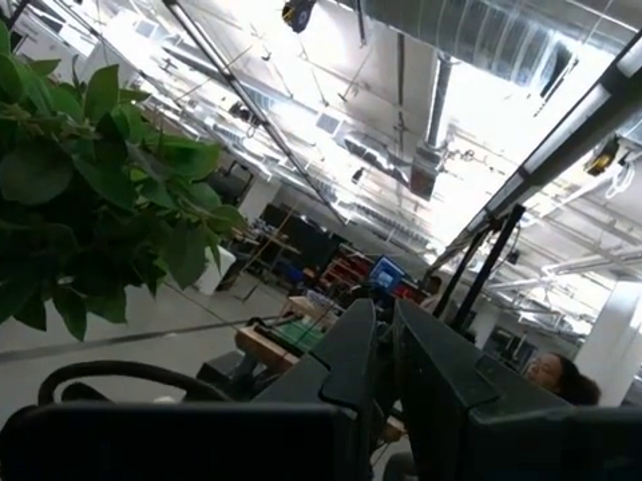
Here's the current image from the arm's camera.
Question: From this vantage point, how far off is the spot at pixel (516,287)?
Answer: About 5.14 meters.

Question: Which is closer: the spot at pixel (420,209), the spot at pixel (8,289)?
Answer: The spot at pixel (8,289).

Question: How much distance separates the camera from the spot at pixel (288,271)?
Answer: About 5.54 meters.

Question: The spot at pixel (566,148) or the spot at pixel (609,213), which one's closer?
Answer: The spot at pixel (566,148).

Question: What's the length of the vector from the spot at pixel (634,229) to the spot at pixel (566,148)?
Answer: About 2.64 meters.

